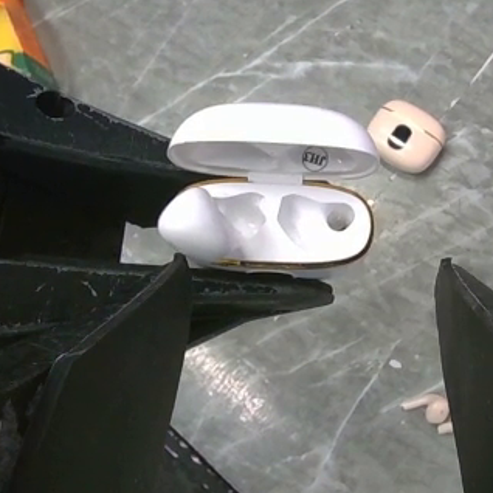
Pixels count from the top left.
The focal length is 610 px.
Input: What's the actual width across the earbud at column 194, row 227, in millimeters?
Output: about 15 millimetres
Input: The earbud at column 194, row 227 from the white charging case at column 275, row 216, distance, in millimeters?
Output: about 20 millimetres
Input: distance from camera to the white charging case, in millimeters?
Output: about 157 millimetres
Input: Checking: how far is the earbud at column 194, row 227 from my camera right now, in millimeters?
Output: about 154 millimetres
